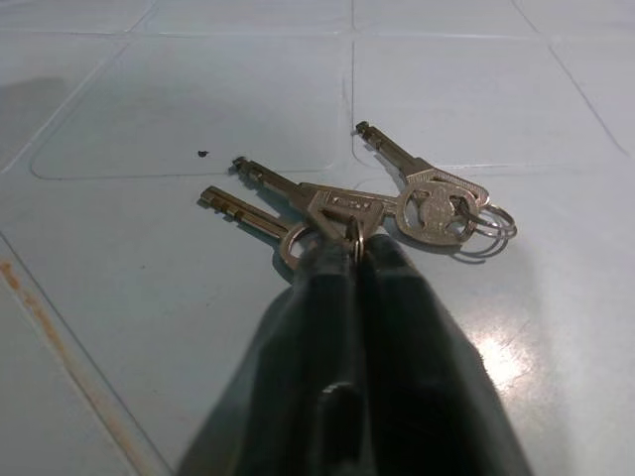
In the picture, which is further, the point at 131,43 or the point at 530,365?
the point at 131,43

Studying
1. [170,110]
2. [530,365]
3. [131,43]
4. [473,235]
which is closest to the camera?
[530,365]

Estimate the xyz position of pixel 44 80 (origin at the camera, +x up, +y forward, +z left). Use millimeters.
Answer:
(64, 166, 114)

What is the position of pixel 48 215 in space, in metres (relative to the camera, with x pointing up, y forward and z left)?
(0.006, 0.118, 0.080)

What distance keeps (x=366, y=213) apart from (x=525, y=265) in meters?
0.047

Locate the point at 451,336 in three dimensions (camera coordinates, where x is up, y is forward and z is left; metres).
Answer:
(-0.018, 0.070, -0.023)

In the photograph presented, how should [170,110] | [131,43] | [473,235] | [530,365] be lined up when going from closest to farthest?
[530,365]
[473,235]
[170,110]
[131,43]

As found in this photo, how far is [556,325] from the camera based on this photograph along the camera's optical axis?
10.0cm

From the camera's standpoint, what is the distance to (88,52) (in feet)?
0.606

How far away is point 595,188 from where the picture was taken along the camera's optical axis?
136mm

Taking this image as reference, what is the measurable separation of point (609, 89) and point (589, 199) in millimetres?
86

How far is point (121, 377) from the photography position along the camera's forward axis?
87 millimetres

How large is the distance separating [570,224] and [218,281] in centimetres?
10.6

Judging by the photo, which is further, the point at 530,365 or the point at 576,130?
the point at 576,130

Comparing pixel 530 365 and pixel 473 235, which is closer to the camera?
pixel 530 365

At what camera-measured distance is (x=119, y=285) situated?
10.3cm

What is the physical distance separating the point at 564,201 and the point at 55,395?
149 mm

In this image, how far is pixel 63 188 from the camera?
4.93 inches

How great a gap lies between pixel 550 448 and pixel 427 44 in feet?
0.615

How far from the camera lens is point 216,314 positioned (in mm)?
98

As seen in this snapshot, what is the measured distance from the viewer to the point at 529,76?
18.7 centimetres

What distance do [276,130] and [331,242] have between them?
59 millimetres

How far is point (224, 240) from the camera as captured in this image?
11.4 centimetres
